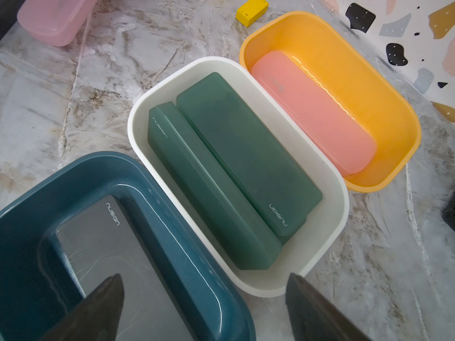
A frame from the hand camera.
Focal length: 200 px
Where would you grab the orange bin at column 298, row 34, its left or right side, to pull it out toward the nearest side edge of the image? right
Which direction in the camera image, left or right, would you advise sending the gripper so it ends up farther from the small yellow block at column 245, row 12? left
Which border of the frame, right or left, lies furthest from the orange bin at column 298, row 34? left
